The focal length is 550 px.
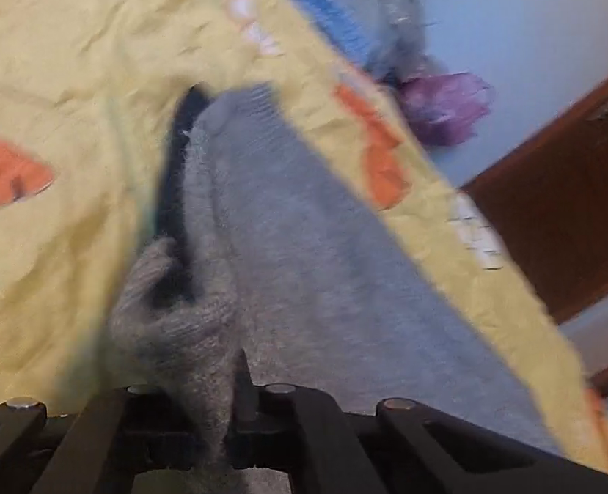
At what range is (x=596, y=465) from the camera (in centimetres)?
60.3

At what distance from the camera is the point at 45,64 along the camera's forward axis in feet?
0.72

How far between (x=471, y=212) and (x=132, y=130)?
482 mm

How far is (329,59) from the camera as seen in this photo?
1.783 feet

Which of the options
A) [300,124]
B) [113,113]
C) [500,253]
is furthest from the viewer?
[500,253]

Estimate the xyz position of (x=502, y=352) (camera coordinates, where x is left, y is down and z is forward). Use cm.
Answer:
(-19.1, 9.9, 49.0)

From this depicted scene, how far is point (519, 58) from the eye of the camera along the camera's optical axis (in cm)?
203.2

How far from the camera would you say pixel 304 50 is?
477 millimetres

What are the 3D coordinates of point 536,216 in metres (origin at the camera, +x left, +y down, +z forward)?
(-1.050, -0.127, 2.301)

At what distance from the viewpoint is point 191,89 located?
0.29 meters

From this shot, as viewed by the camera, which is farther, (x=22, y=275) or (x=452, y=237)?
(x=452, y=237)

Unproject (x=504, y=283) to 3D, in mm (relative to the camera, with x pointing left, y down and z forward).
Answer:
(-229, 41, 592)

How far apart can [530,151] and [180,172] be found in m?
2.22

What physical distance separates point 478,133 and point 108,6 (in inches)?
84.62

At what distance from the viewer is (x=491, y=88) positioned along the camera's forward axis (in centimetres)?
211.4

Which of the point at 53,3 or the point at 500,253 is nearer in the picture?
the point at 53,3

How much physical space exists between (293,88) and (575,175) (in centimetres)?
215.9

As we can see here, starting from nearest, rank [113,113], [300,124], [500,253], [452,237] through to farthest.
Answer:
[113,113] < [300,124] < [452,237] < [500,253]

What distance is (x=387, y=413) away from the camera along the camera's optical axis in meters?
0.10

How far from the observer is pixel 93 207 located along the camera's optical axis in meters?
0.20

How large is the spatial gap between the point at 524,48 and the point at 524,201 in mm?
651

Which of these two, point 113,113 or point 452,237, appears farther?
point 452,237

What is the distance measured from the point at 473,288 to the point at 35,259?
419 mm
